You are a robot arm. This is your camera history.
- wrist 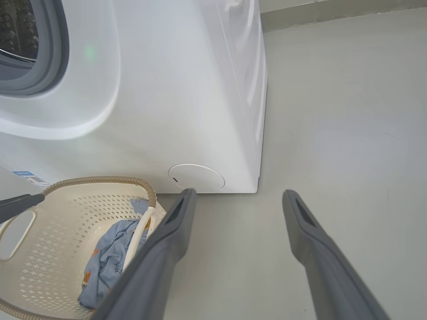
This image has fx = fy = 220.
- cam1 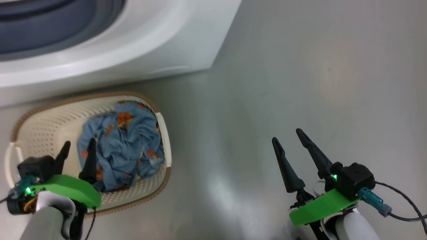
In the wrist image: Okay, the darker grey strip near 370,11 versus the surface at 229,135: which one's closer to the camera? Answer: surface at 229,135
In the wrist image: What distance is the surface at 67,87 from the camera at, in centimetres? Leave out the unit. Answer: 30.8
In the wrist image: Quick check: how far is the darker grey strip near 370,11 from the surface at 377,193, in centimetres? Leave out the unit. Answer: 71.0
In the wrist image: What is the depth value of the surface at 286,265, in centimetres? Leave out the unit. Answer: 35.3
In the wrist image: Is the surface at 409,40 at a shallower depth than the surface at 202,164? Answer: nope
